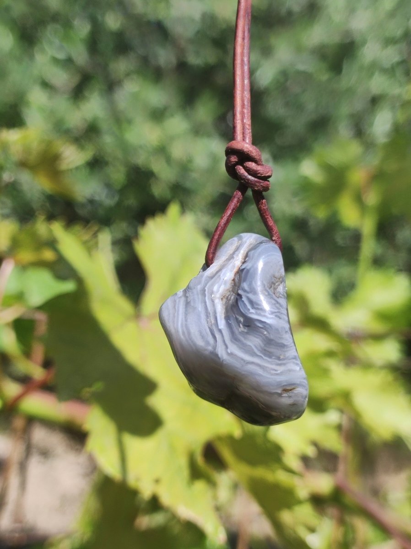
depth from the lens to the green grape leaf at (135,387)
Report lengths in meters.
0.203 m
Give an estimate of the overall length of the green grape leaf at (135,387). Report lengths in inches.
4.3 in
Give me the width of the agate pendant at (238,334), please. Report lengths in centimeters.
2.1 cm
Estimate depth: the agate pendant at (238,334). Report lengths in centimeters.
11.2 cm
